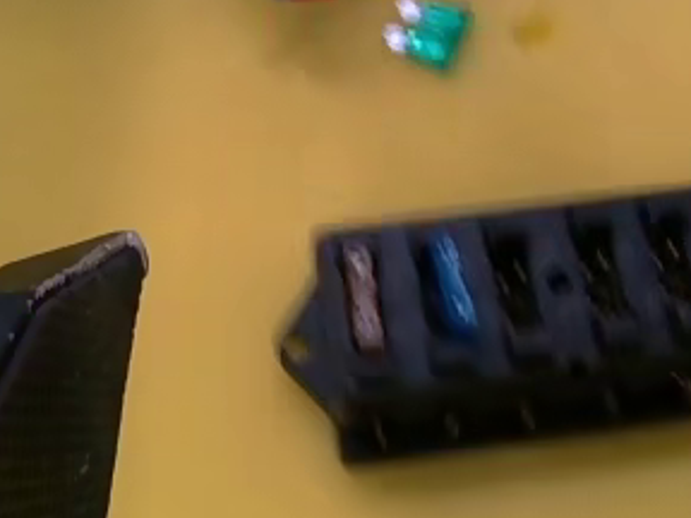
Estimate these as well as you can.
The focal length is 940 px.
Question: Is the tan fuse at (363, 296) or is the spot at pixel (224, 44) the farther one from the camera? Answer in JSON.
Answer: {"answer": "spot at pixel (224, 44)"}

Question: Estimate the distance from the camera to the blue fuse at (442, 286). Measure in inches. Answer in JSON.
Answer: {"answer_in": 6.9}

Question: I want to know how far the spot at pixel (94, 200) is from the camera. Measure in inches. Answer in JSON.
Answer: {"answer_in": 8.6}

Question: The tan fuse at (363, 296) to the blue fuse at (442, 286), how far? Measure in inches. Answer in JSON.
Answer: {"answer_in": 0.6}

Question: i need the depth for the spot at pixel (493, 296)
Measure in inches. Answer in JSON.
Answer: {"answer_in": 7.0}

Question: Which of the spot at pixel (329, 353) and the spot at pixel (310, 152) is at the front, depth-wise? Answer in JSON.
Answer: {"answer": "spot at pixel (329, 353)"}

